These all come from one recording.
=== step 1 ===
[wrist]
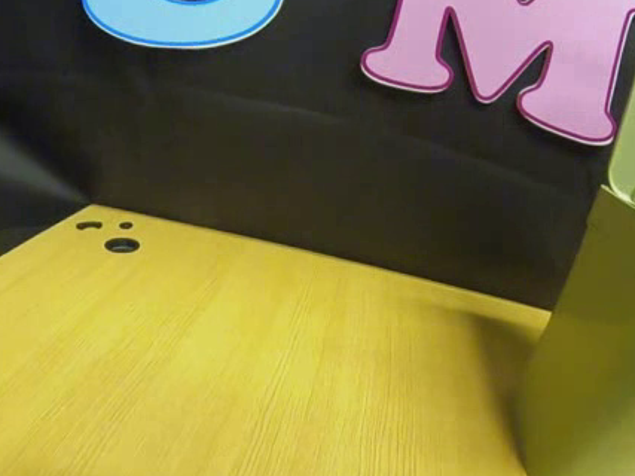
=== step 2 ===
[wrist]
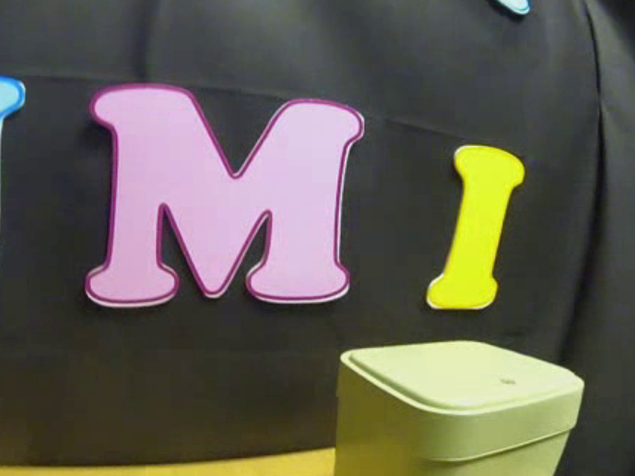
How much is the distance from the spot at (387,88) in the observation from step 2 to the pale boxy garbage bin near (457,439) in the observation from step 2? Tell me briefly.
Somewhere around 54.8 cm.
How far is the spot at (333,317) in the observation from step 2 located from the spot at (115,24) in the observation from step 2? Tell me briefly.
That's roughly 55.0 cm.
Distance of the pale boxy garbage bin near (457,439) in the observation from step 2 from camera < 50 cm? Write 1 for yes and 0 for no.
1
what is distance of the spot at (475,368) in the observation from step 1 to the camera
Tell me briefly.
That's 56.6 cm.
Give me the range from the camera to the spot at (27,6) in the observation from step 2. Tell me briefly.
Depth: 47.7 cm.
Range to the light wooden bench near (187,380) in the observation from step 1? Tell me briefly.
Estimated at 43.1 cm.
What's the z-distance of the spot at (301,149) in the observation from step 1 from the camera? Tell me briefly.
I'd say 66.9 cm.
